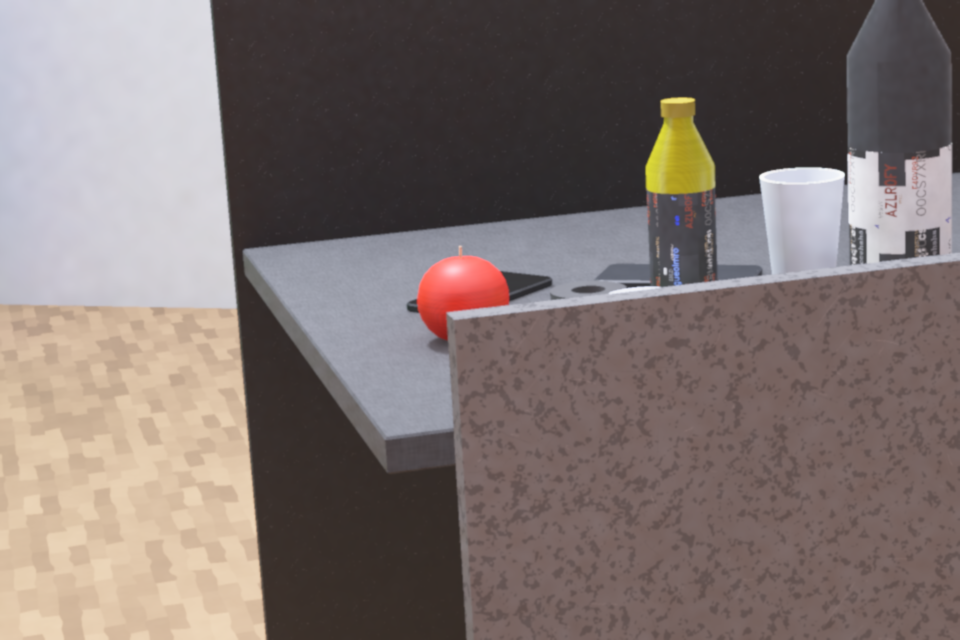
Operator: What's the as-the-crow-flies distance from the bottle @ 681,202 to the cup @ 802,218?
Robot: 0.12 m
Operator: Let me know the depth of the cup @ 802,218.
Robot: 1.88 m
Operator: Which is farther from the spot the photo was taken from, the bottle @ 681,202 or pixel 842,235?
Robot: pixel 842,235
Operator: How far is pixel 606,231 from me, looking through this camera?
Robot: 2.27 m
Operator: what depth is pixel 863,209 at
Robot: 1.79 m
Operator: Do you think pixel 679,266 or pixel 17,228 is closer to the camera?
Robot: pixel 679,266
